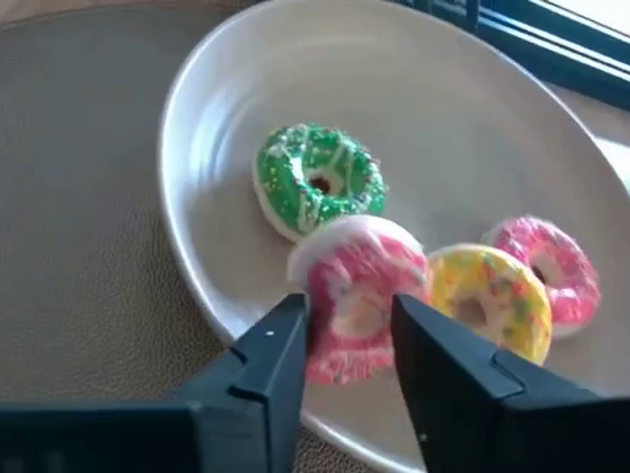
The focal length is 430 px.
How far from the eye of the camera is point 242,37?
6.47 inches

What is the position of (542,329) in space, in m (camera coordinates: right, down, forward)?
(0.075, 0.030, 0.139)

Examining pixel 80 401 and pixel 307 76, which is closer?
pixel 80 401

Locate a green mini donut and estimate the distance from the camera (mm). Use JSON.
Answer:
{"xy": [320, 178], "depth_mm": 160}

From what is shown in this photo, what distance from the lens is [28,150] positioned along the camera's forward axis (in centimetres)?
14.2

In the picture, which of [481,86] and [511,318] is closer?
[511,318]

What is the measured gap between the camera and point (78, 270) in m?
0.129

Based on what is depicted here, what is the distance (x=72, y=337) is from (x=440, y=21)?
0.203m

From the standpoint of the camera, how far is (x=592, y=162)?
20.0 cm

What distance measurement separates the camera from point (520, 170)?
20.8cm

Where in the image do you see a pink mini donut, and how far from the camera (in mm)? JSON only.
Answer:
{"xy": [356, 296], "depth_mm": 110}

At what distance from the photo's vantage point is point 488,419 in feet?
0.197

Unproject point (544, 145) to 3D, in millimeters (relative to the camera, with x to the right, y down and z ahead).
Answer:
(113, -45, 209)

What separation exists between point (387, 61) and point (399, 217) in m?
0.080

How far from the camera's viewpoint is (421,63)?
0.684 ft

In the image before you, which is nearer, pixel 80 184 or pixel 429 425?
pixel 429 425

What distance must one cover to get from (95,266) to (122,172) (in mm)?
37

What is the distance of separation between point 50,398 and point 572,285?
0.600 ft

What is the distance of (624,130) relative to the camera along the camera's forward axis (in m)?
0.299
